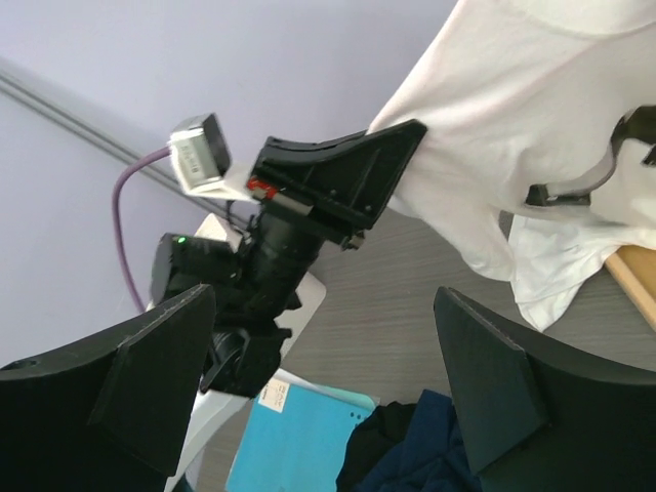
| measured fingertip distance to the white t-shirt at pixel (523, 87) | 0.240 m |
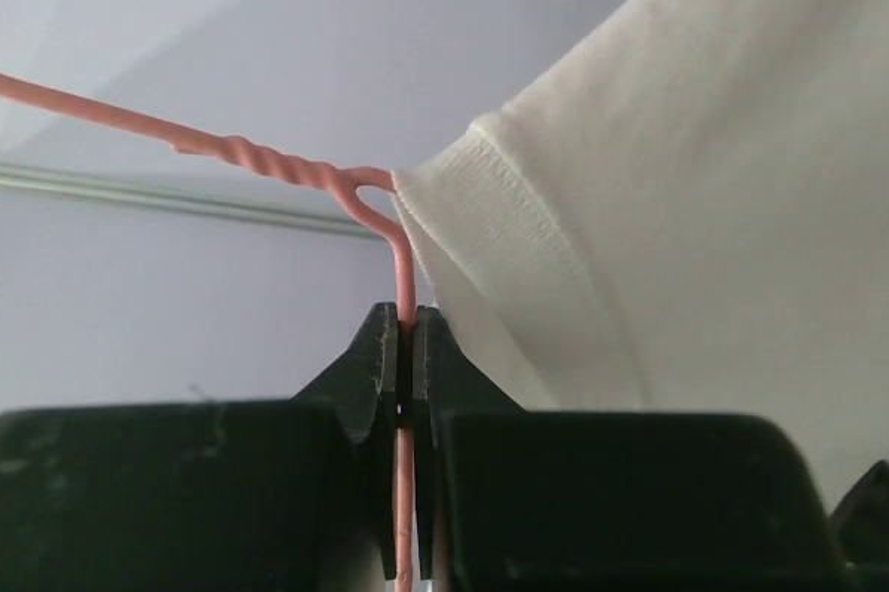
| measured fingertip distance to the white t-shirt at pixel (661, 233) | 0.079 m |
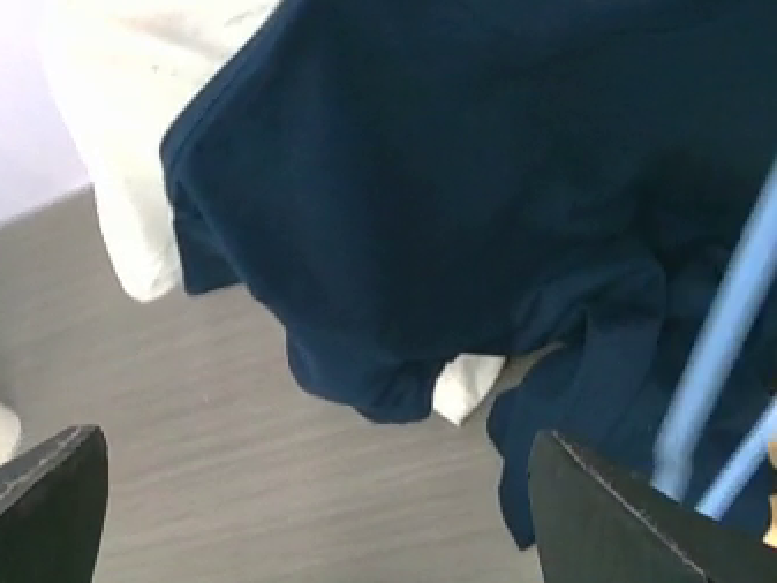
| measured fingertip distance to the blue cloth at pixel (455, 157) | 0.248 m |
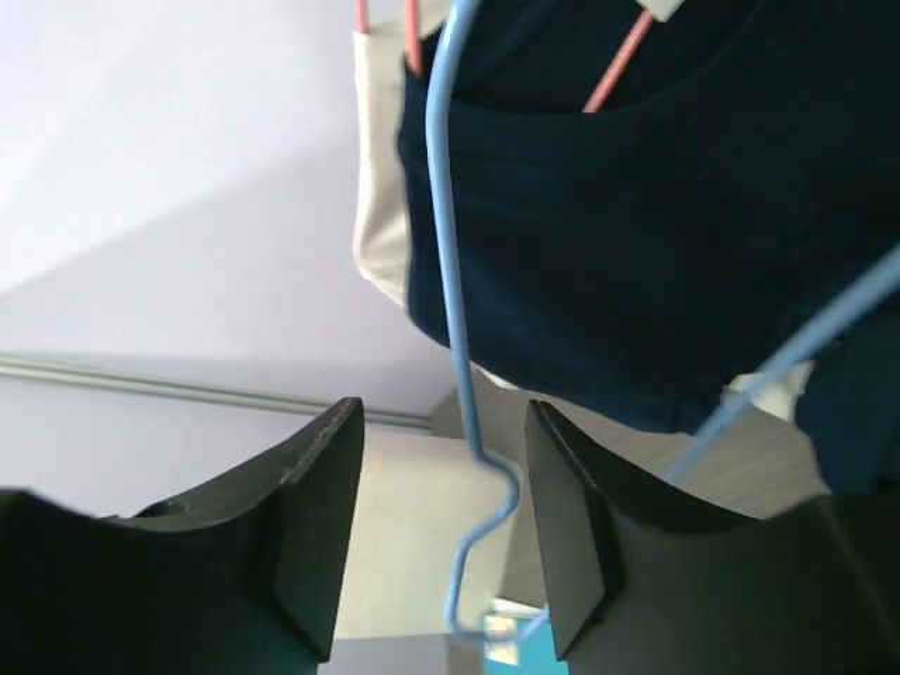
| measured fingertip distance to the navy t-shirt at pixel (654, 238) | 0.204 m |
